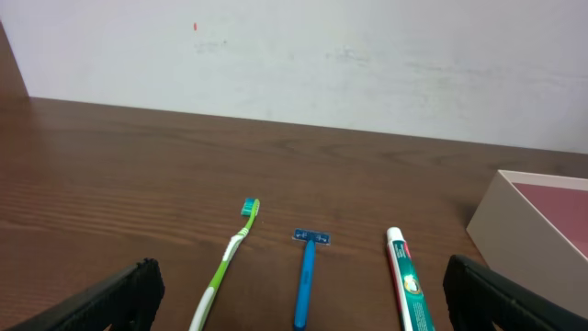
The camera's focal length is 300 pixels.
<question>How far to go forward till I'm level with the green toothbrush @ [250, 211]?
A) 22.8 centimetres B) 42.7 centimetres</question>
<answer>A</answer>
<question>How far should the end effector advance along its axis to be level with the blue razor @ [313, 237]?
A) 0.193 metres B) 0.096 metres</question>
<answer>A</answer>
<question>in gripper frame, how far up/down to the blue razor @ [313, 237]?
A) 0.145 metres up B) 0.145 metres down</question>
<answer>B</answer>
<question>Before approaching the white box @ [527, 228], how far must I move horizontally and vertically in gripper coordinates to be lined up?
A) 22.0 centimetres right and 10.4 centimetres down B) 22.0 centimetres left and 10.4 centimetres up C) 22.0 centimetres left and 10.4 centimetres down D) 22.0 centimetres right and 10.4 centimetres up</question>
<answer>A</answer>
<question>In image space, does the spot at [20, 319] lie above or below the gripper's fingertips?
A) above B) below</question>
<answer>B</answer>
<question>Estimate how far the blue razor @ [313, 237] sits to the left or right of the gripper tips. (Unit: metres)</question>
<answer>0.019 metres right.</answer>
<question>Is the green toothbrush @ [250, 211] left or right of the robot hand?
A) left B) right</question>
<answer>A</answer>
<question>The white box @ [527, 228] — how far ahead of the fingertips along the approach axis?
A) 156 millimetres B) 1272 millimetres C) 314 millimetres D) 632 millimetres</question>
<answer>A</answer>
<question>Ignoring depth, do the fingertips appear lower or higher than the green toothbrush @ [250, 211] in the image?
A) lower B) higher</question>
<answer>A</answer>
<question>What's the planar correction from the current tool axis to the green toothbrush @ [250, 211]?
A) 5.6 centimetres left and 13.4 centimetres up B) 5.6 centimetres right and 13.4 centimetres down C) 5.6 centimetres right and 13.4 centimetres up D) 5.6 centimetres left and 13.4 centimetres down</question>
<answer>D</answer>
